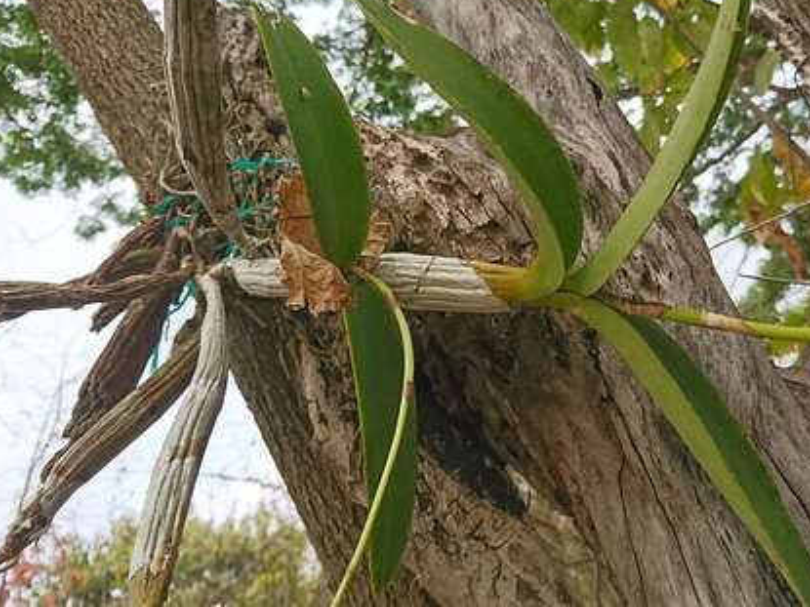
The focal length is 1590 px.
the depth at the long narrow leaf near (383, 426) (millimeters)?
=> around 743 millimeters
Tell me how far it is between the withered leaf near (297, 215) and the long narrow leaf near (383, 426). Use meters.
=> around 0.11 meters
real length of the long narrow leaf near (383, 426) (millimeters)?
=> around 145 millimeters
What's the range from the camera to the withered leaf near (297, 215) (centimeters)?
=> around 77 centimeters
